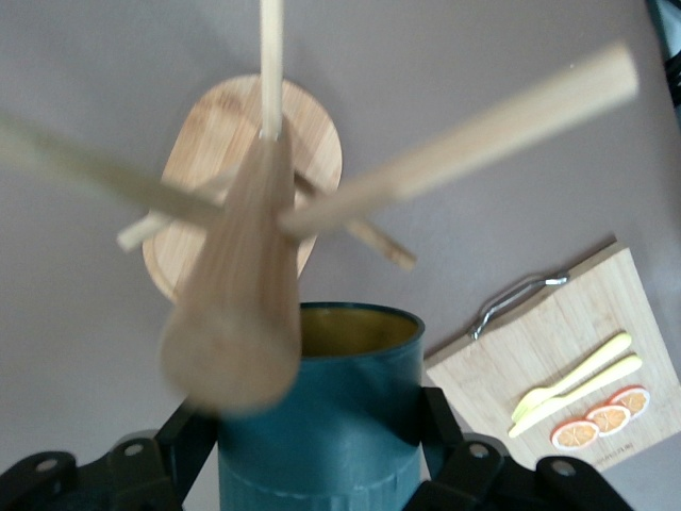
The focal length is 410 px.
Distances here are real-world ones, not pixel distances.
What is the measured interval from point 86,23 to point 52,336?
0.903ft

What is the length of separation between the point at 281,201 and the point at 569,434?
54.8 cm

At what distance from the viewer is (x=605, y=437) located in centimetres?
53.0

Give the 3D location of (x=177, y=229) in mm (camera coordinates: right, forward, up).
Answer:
(-141, 348, 26)

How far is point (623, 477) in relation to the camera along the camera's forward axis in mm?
604

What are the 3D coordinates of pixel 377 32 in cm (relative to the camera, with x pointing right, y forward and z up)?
(2.5, 31.0, 17.2)

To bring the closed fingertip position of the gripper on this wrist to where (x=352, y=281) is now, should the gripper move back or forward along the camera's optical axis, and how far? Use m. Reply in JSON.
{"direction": "forward", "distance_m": 0.238}

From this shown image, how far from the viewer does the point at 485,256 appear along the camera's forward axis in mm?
408

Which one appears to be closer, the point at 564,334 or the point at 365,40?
the point at 365,40

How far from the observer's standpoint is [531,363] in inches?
17.99

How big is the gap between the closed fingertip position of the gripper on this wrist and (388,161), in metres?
0.25

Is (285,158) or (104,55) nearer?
(285,158)

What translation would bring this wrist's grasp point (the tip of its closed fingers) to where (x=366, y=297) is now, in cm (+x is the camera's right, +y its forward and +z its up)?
(3.3, 24.8, 2.5)

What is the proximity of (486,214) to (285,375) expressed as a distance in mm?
354

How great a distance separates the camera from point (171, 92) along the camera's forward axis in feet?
1.02

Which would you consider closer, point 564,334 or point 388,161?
point 388,161

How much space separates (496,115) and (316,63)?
0.27 m

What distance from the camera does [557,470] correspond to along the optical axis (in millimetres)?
99

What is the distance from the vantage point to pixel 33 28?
28.2 cm

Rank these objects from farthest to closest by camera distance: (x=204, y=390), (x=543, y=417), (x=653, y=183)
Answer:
1. (x=543, y=417)
2. (x=653, y=183)
3. (x=204, y=390)

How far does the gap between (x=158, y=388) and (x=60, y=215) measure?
19.7 cm

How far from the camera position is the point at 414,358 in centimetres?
13.3

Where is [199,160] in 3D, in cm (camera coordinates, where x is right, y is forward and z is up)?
(-11.4, 32.5, 7.9)

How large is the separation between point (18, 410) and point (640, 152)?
2.162 ft

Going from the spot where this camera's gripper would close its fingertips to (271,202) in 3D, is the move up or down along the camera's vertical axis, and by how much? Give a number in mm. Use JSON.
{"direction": "up", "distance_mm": 78}

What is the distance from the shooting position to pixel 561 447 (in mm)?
523

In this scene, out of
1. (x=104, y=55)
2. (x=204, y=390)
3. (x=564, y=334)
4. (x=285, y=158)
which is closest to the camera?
(x=204, y=390)
